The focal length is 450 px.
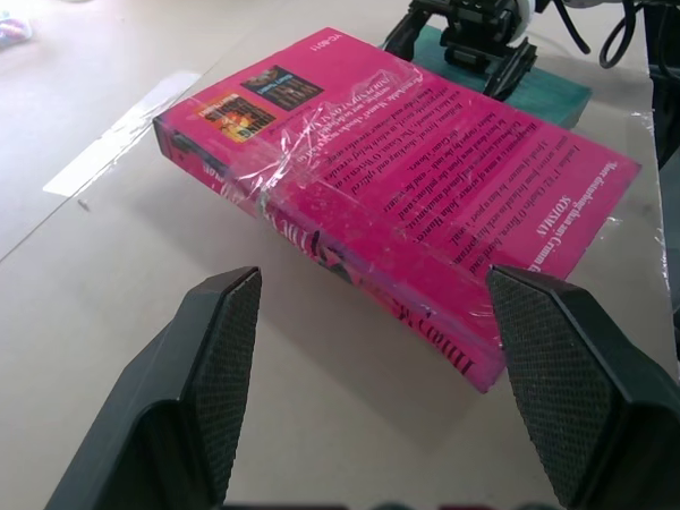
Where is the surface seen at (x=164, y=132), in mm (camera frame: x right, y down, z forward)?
(-104, -73, 263)

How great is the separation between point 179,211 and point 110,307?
0.075m

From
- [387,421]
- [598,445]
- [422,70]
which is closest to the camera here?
[598,445]

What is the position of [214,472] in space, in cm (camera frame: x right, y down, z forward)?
(-1.9, 3.3, 6.7)

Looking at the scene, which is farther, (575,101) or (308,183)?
(575,101)

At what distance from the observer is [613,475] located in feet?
0.211

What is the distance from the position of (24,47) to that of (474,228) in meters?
0.426

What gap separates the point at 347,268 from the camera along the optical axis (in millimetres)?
208

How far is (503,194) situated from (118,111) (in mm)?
289

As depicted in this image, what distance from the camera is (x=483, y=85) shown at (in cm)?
34.2

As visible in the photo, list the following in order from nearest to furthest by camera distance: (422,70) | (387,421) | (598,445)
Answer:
(598,445) < (387,421) < (422,70)

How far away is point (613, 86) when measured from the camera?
15.45 inches

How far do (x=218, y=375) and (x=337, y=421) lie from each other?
149 mm

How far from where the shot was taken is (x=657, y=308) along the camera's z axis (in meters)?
0.256

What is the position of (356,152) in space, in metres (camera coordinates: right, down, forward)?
(0.009, -0.057, 0.247)

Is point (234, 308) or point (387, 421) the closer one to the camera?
point (234, 308)

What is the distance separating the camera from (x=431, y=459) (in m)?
0.196

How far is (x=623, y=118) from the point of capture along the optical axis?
367 mm

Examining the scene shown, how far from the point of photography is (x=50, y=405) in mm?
205

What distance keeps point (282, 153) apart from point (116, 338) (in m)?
0.131

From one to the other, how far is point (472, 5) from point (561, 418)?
12.82 inches

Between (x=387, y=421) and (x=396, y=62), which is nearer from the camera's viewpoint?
(x=387, y=421)

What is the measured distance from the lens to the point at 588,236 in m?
0.213
